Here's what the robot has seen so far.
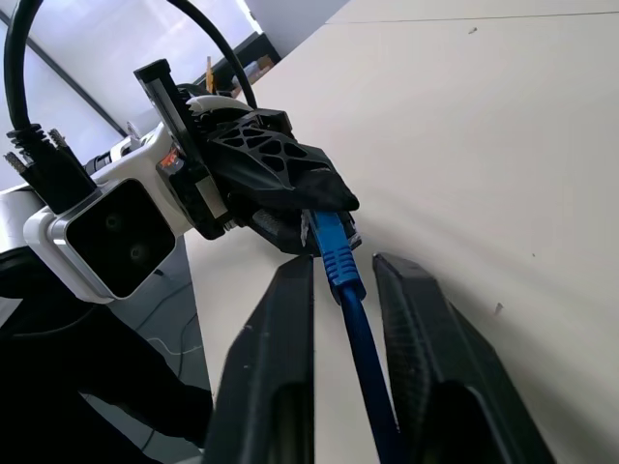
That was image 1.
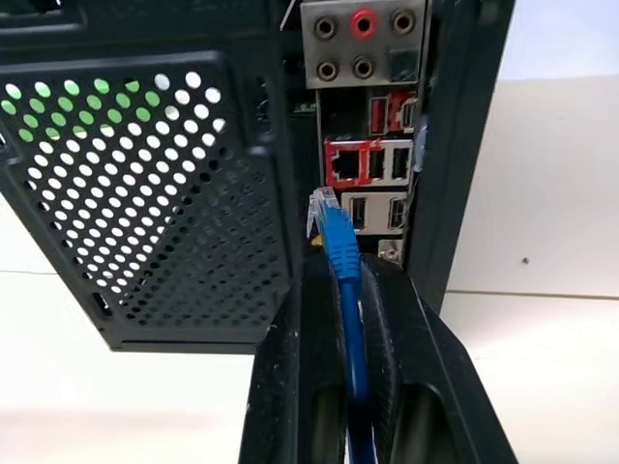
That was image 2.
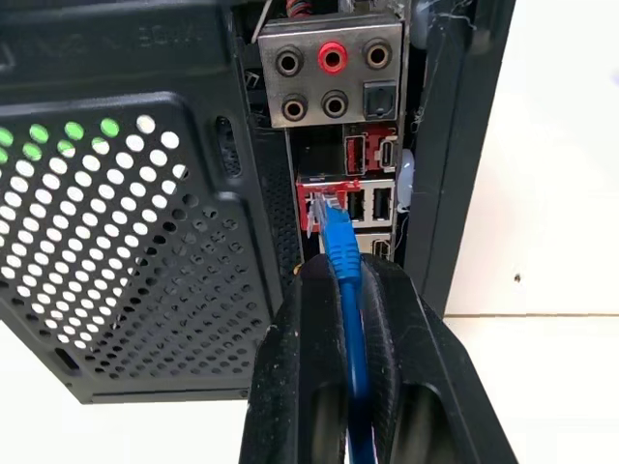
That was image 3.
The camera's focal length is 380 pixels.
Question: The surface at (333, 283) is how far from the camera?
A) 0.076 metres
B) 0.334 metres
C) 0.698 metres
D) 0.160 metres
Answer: A

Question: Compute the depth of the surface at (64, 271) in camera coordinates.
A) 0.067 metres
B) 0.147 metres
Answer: B

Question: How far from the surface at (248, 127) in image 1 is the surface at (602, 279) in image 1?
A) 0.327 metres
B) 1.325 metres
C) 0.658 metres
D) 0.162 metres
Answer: D

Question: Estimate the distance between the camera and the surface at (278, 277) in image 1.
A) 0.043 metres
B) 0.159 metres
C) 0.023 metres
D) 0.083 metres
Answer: D

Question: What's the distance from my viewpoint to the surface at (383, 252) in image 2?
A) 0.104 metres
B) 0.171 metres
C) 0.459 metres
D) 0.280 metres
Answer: B

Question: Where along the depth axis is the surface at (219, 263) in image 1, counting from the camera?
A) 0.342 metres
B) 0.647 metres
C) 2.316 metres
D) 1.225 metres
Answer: A

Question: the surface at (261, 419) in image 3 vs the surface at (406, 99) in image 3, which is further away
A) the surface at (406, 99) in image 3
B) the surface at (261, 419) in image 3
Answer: A

